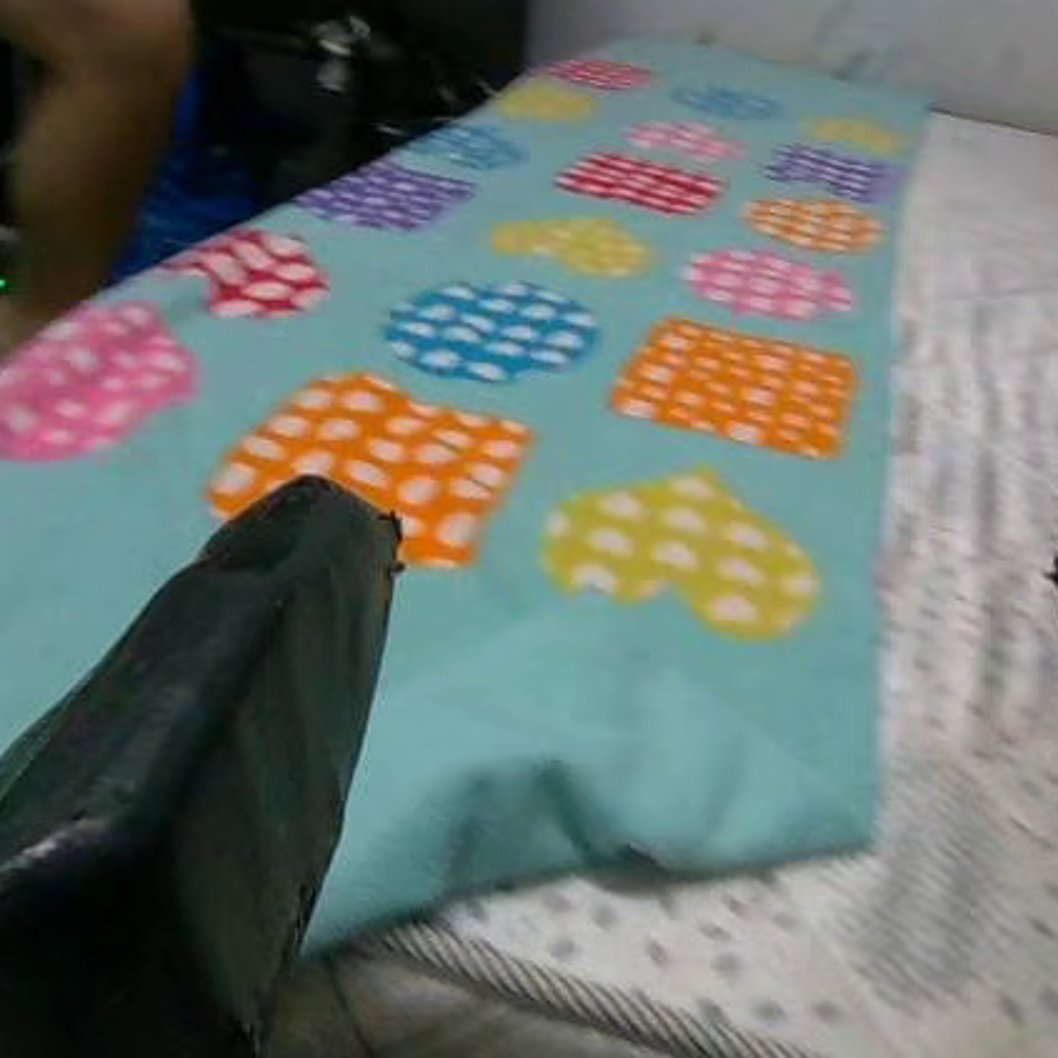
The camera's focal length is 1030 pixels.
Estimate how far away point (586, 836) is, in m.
0.319
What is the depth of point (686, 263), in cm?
76.6
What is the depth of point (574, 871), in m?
0.322
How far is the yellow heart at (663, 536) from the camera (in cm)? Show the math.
Actual size: about 12.4 cm
Endpoints: (559, 508), (818, 578)
Size in the image = sqrt((818 - 559)^2 + (578 - 508)^2) = 268 px
Depth = focal length * actual size / size in the image = 1030 * 12.4 / 268 = 47.7 cm
